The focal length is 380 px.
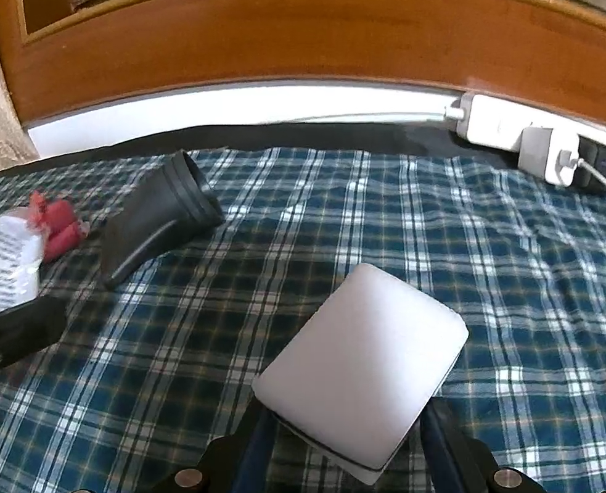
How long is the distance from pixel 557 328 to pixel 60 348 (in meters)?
0.268

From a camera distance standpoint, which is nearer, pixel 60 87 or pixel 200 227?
pixel 200 227

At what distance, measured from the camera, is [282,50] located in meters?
0.325

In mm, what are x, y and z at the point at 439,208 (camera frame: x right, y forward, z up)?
(93, 252, 28)

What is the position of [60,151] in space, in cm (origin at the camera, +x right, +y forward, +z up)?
(-32.0, 42.2, 13.6)

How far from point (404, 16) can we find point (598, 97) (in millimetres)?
210

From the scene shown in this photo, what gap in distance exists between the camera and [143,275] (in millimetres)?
215

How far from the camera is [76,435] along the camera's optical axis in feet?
0.439

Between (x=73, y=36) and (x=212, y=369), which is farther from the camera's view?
(x=73, y=36)

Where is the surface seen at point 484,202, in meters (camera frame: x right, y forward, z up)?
(0.134, 0.262, 0.036)

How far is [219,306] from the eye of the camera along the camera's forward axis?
191 millimetres

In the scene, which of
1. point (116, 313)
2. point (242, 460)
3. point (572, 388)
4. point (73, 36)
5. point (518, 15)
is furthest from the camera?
point (73, 36)

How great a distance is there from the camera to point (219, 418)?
0.141m

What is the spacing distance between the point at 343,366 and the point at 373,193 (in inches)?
7.33

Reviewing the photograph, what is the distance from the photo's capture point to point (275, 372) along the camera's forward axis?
10.6 cm

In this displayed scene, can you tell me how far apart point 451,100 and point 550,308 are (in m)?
0.234

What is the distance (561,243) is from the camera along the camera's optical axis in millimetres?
216

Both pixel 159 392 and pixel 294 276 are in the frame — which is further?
pixel 294 276

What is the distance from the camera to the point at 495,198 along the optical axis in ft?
0.868

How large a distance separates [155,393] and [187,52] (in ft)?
1.045

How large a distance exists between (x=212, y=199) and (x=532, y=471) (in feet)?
0.717

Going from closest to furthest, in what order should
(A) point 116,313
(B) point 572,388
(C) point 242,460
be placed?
(C) point 242,460 < (B) point 572,388 < (A) point 116,313

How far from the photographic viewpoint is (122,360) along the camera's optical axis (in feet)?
0.547
